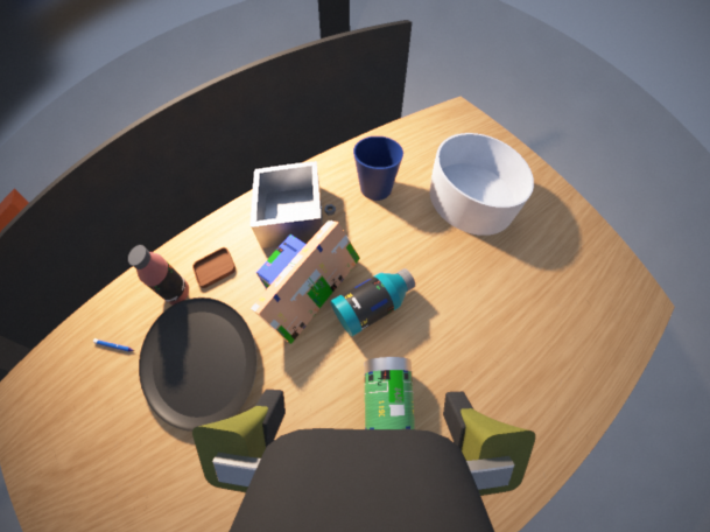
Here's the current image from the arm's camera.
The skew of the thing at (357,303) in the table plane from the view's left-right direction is 32°.
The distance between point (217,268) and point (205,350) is 0.13 metres.
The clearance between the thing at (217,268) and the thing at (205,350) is 0.02 metres.
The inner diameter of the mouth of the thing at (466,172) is 0.16 metres.
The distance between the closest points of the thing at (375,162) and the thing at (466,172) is 0.05 metres.
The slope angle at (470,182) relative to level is 0°.
